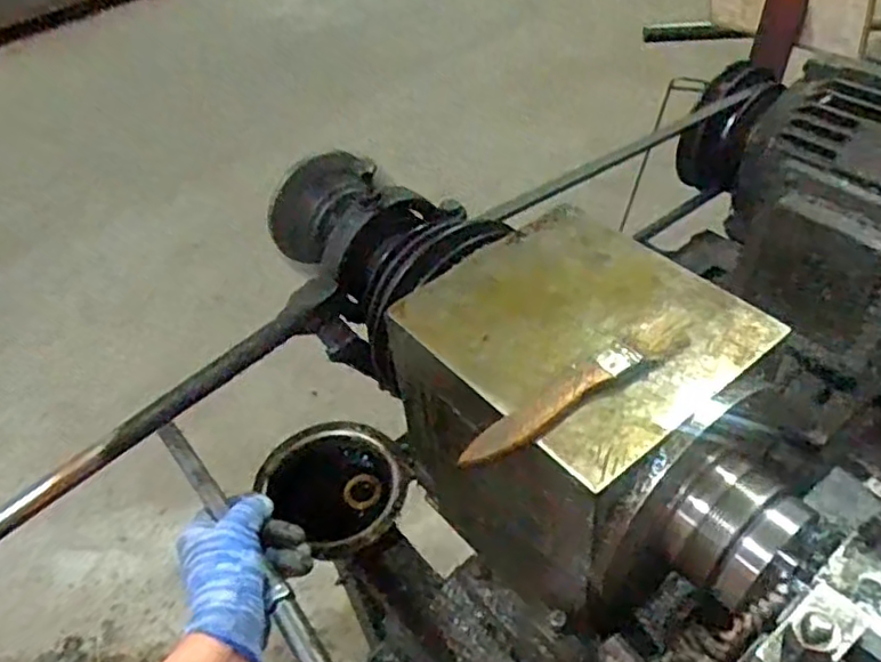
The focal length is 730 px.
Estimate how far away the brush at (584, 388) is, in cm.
37.6
